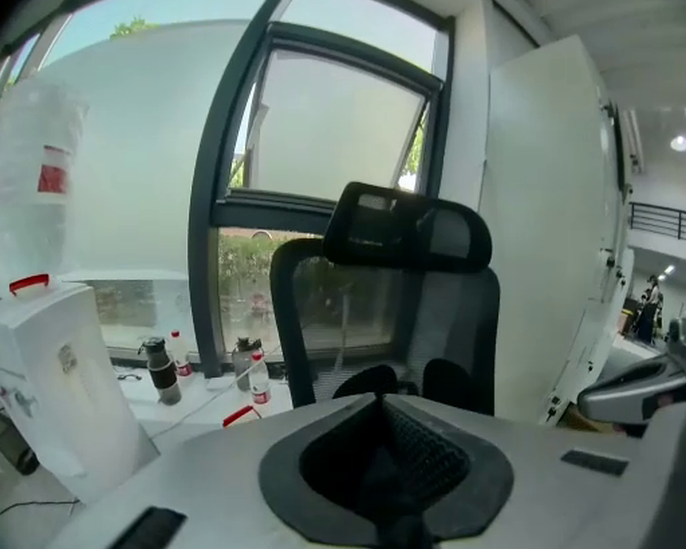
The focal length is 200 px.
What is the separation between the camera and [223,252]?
772 millimetres

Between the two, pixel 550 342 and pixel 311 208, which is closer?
pixel 550 342

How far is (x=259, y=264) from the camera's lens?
83.7 centimetres

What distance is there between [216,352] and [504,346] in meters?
1.045

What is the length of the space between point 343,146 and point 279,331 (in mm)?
942

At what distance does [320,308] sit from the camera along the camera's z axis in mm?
351

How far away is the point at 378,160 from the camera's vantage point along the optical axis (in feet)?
3.261

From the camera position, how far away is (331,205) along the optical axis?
2.611 feet

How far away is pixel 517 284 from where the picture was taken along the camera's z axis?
0.460 m

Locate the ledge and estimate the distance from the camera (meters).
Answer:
(207, 402), 0.592 meters

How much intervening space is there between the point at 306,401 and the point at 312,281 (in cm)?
20.2

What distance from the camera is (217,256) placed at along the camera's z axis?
75.5 cm

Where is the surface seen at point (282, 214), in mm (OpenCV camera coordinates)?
(-229, -224, 754)

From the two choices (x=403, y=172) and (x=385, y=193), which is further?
(x=403, y=172)

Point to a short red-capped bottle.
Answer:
(176,351)

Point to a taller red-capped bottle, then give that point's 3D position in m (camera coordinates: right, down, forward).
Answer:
[260, 380], at (-0.289, 0.350, 0.617)

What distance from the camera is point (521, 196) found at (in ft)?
1.515

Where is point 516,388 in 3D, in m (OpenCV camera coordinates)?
(0.504, 0.331, 0.402)

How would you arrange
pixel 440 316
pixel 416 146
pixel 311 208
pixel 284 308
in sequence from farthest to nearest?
pixel 416 146 → pixel 311 208 → pixel 440 316 → pixel 284 308

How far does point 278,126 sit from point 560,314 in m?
1.249
